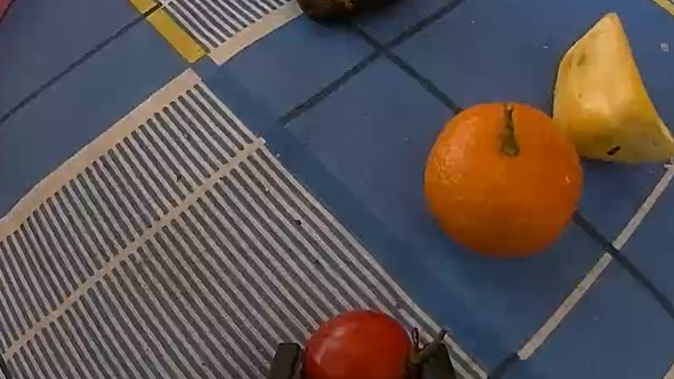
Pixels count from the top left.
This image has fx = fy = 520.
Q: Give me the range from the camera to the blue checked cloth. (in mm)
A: 148
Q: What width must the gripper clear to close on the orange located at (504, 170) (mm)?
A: 37
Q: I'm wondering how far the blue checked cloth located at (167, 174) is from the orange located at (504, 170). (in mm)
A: 97
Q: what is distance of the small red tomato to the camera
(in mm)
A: 109
